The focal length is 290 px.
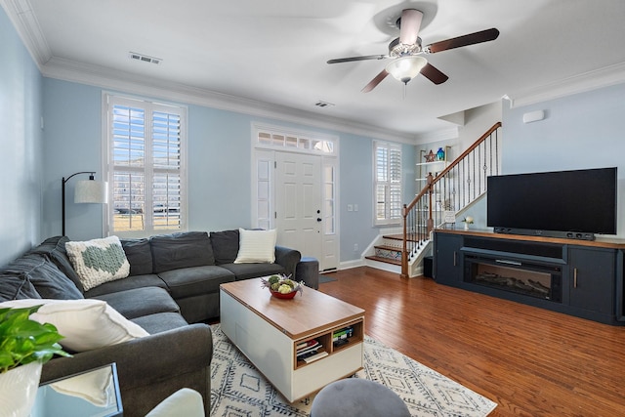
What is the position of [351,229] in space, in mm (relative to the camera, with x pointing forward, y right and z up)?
(5648, 754, -401)

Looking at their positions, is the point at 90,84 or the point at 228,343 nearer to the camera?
the point at 228,343

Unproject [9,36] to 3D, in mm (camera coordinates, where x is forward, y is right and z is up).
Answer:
(2119, -2225, 1261)

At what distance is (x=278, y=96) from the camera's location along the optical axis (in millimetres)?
4145

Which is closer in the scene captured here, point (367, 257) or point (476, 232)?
point (476, 232)

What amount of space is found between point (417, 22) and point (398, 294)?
10.6 ft

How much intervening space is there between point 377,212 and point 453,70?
3.22 metres

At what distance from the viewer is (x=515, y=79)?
357 centimetres

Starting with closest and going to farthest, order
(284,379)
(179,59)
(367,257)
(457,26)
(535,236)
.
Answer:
(284,379) → (457,26) → (179,59) → (535,236) → (367,257)

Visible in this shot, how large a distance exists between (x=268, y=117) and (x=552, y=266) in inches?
170

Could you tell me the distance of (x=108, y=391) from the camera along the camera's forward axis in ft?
3.18

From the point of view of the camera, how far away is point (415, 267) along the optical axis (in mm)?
5047

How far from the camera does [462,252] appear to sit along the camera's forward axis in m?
4.29

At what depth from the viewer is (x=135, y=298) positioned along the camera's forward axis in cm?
234

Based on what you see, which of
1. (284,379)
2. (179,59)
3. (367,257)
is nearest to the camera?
(284,379)

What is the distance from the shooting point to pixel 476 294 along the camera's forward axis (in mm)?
4066

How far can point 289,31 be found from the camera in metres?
2.57

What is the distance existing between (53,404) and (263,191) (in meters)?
3.80

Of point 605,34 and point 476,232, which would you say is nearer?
point 605,34

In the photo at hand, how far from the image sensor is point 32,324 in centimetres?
71

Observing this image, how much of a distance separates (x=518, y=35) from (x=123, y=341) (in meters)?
3.73

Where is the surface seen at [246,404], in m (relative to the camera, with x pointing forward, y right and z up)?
(1.82, -0.42, -1.24)

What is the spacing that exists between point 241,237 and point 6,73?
2579 mm
